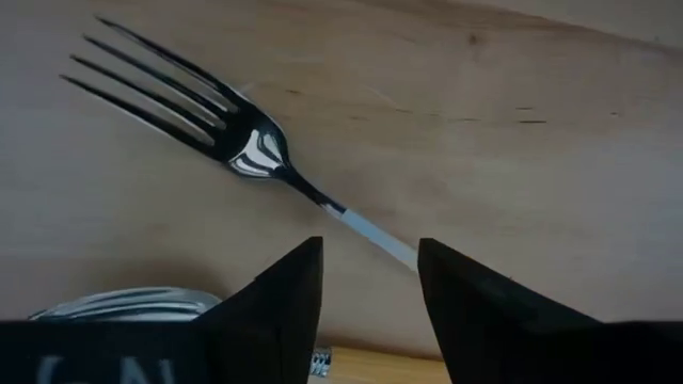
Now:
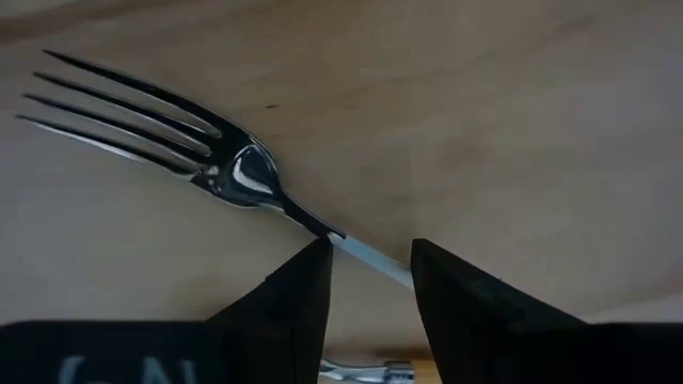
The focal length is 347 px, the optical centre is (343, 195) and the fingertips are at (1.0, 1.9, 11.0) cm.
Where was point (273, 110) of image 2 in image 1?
[289, 96]
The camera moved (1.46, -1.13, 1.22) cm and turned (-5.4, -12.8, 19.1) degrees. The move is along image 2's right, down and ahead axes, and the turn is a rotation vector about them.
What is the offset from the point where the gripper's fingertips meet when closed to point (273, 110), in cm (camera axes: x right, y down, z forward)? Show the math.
Match in image 1: (289, 96)
Lens distortion: small
With the camera's turn undone = (289, 96) rotated by (5.4, 12.8, -19.1) degrees = (330, 73)
Disparity in x = 330 - 273 = 57 px
Pixels from centre = 330 - 343 = -13 px
Depth = (focal length · move right - pixels from centre · move ahead) / disparity = (347 · 1.46 - (-13) · 1.22) / 57 = (506.62 - (-15.86)) / 57 = 522.48 / 57 = 9.2 cm
Right of the camera = (x - centre x) · depth / focal length = (273 - 343) · 9.2 / 347 = -1.9 cm
Down from the camera = (y - centre y) · depth / focal length = (110 - 195) · 9.2 / 347 = -2.3 cm
From the fingertips = (right, down, depth) - fingertips = (-1.9, -2.3, 9.2) - (1.0, 1.9, 11.0) = (-2.9, -4.2, -1.8) cm
Would closing now pinch that exact spot? no
